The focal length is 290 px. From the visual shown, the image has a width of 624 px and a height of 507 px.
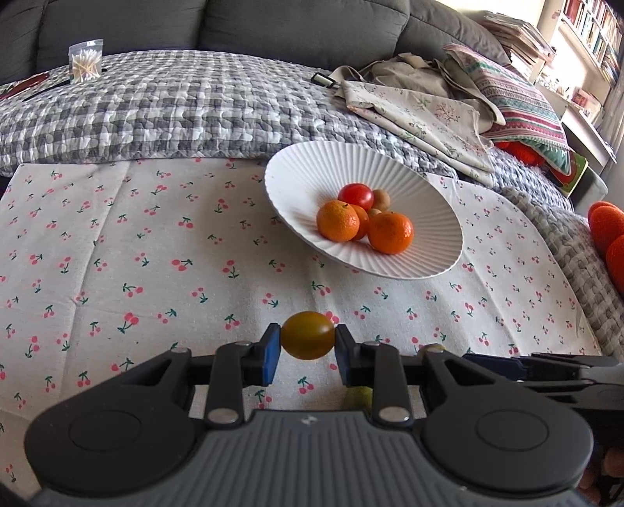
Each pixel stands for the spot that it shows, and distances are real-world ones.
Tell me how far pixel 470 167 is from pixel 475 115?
182 millimetres

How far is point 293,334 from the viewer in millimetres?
143

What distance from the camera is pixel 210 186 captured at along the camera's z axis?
292 mm

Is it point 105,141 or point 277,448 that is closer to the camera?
point 277,448

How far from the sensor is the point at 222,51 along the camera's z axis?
24.32 inches

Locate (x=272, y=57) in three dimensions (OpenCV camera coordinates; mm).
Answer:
(-96, -557, 646)

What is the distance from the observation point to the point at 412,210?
0.32m

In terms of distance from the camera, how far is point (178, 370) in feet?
0.27

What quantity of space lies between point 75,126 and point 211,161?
20.3 cm

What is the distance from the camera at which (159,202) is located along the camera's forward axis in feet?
0.87

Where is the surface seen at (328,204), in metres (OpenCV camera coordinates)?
(0.017, -0.049, 0.243)

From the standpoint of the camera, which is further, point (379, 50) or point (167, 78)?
point (379, 50)

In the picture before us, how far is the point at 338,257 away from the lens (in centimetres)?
21.4

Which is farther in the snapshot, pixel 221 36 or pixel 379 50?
pixel 379 50

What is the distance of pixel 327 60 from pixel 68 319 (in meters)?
0.82

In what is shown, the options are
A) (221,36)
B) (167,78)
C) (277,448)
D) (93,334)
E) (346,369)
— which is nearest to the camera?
(277,448)

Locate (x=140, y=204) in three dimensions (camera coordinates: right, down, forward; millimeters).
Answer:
(-171, -58, 257)

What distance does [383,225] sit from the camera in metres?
0.25

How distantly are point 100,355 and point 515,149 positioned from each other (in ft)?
2.99

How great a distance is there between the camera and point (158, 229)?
24.1cm

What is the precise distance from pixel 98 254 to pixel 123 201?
0.241 feet

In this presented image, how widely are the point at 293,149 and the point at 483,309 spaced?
277mm

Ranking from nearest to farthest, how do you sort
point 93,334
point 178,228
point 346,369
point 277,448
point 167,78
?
point 277,448 < point 346,369 < point 93,334 < point 178,228 < point 167,78
